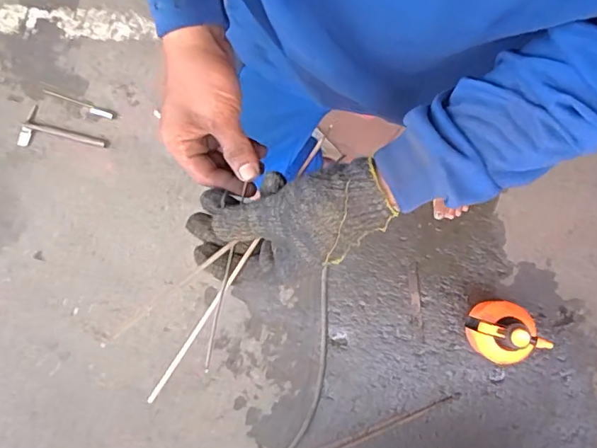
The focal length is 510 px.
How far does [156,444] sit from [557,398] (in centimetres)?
97.4

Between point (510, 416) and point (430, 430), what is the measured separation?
19.2cm

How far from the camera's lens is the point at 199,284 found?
1.346 metres

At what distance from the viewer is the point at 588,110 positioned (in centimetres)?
31.5

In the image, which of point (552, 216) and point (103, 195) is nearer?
point (552, 216)

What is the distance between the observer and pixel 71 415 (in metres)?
1.320

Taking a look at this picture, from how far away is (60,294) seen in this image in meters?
1.399

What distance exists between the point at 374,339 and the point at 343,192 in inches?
37.55

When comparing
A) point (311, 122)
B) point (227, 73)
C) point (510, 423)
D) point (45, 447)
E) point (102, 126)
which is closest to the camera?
point (227, 73)

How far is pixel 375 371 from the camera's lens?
1238mm

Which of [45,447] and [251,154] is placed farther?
[45,447]

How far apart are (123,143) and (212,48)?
114.2 cm

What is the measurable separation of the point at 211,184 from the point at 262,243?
2.59 inches

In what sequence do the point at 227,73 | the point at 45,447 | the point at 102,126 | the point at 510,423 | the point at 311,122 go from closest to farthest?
the point at 227,73, the point at 311,122, the point at 510,423, the point at 45,447, the point at 102,126

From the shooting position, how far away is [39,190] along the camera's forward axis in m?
1.464

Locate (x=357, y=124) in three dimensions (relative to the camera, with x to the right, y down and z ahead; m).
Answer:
(0.156, -0.254, 1.292)

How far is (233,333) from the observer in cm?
130.5

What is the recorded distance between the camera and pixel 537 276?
119.7 cm

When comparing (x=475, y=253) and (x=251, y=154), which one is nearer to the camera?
(x=251, y=154)

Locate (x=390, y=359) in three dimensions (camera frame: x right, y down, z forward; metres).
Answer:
(0.231, 0.335, 1.239)

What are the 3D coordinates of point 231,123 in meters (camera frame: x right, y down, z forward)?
(-0.049, -0.077, 0.395)

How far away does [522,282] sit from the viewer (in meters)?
1.201

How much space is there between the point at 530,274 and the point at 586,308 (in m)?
0.151
